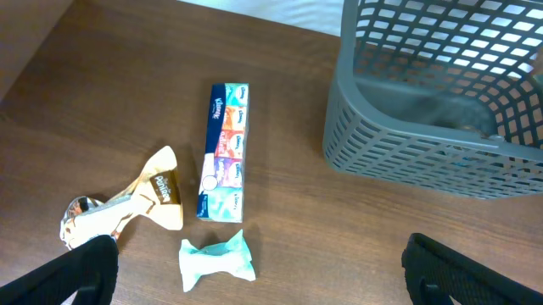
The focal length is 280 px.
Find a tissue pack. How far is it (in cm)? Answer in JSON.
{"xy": [221, 183], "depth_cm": 47.0}
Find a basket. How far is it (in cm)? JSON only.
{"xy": [459, 79], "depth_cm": 57.0}
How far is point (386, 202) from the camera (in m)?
0.539
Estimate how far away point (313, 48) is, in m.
0.673
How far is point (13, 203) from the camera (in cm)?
48.8
